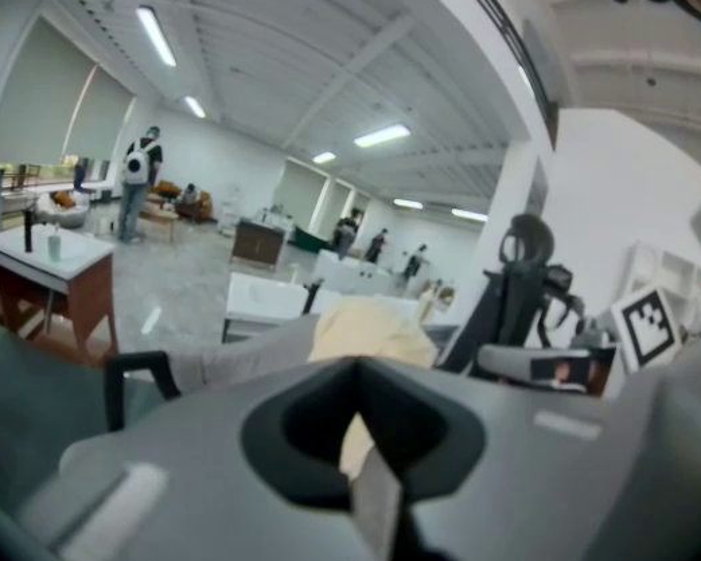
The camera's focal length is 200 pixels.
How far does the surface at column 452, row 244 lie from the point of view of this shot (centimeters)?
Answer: Looks like 453 centimeters.
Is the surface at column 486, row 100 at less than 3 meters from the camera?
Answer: Yes
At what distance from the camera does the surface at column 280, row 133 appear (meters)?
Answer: Roughly 3.96 meters.
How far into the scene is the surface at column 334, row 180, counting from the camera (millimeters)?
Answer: The camera is 4853 millimeters from the surface at column 334, row 180.
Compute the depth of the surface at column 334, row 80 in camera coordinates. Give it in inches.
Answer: 65 inches from the camera.
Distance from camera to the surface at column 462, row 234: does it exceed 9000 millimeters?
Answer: No
